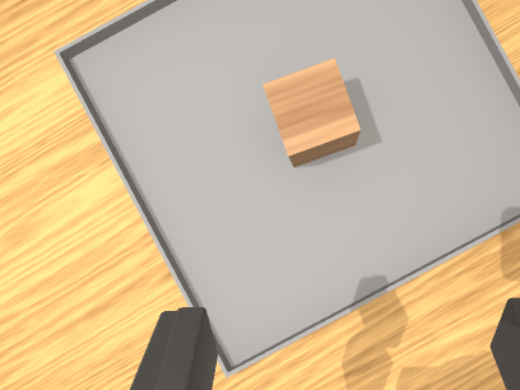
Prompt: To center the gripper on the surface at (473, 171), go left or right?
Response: I'm going with right.

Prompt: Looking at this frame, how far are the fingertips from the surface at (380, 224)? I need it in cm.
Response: 15.1 centimeters away.

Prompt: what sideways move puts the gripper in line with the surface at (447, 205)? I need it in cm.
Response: About 6.9 centimeters to the right.

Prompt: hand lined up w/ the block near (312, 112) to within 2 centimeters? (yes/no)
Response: yes

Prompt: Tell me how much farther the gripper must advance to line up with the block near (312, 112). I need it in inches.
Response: Something like 5.4 inches.

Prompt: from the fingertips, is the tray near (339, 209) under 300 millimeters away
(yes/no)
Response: yes

